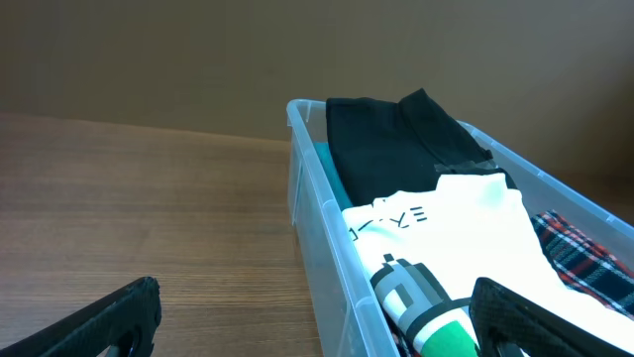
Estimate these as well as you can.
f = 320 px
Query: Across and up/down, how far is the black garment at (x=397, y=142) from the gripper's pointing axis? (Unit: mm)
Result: 90 mm to the right / 51 mm down
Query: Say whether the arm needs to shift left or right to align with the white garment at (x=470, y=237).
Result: Right
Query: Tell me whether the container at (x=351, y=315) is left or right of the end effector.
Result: Right
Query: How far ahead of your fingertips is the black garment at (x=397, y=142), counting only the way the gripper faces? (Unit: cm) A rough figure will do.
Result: 28 cm
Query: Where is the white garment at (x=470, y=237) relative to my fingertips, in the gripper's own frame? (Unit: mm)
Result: 114 mm to the right / 72 mm down / 125 mm forward
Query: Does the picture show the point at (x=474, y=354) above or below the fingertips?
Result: Below
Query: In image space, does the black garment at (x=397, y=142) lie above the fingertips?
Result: Yes
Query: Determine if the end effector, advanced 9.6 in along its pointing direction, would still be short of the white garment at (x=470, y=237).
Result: No
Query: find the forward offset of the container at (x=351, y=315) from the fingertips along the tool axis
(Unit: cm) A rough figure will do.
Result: 4 cm
